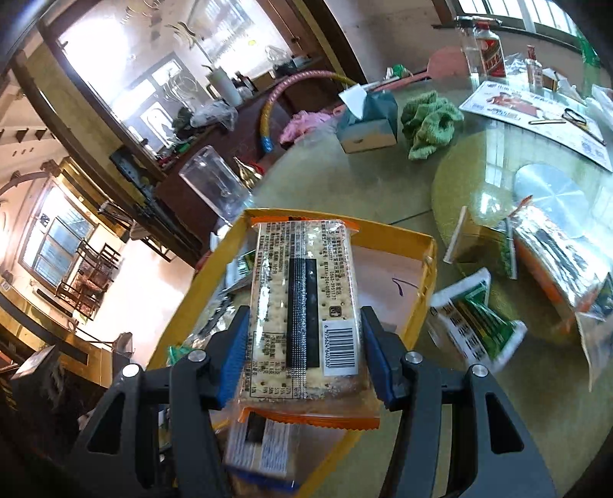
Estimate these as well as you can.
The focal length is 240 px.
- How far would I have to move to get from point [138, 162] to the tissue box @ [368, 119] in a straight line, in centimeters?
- 118.2 cm
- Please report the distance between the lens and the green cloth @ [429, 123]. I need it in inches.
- 9.9 in
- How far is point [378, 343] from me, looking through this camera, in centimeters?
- 8.8 cm
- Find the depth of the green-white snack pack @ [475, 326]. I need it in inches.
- 5.0 in
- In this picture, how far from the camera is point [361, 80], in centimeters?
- 134.5 cm
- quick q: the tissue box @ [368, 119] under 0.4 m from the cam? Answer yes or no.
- Yes
